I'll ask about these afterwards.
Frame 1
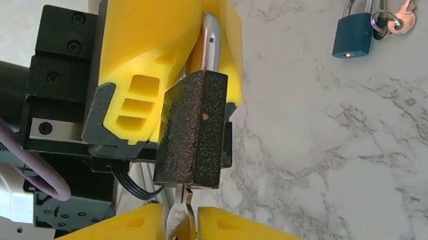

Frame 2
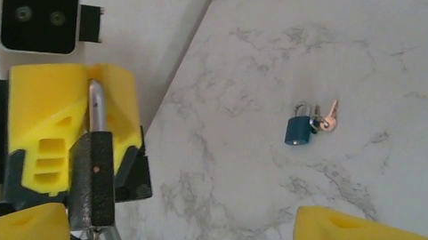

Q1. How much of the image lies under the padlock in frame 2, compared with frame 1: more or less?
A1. Less.

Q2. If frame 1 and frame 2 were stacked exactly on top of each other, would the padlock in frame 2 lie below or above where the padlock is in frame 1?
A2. Below.

